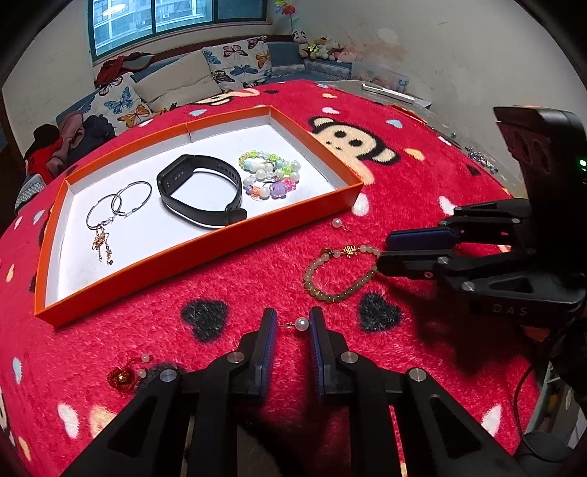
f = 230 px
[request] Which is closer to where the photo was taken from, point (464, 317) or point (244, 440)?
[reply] Point (244, 440).
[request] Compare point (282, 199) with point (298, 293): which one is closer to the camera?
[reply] Point (298, 293).
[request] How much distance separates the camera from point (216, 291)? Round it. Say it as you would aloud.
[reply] Fifteen centimetres.
